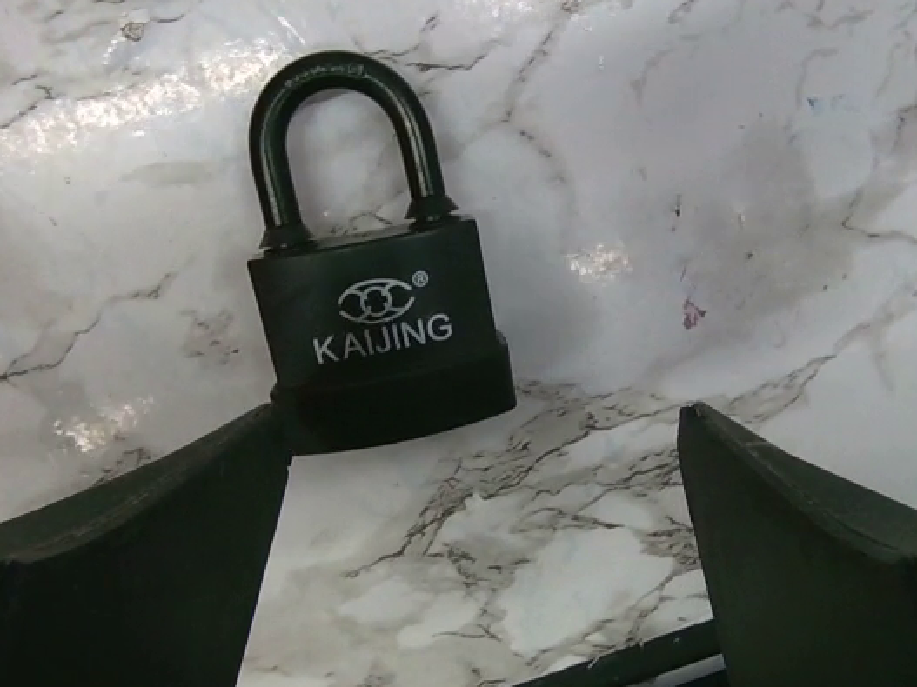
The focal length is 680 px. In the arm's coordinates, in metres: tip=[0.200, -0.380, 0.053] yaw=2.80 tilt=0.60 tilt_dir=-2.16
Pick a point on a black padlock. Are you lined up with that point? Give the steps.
Black padlock: at (387, 345)
Spot straight below the gripper: (477, 396)
Offset right in the picture ≈ -0.021 m
Offset up in the picture ≈ 0.014 m
Picture right, in the arm's axes = (cos(yaw), sin(yaw)) = (cos(2.80), sin(2.80)) = (-0.942, 0.335)
Picture up, in the arm's axes = (-sin(yaw), cos(yaw)) = (-0.335, -0.942)
Move = offset right · picture right + offset up · picture up = -0.021 · (-0.942, 0.335) + 0.014 · (-0.335, -0.942) = (0.015, -0.020) m
New position = tip + move = (0.200, -0.380) + (0.015, -0.020) = (0.215, -0.400) m
Length of the move = √(0.015² + (-0.020)²) = 0.025 m
Lined up (within 0.02 m)? 0.025 ≥ 0.02, so no
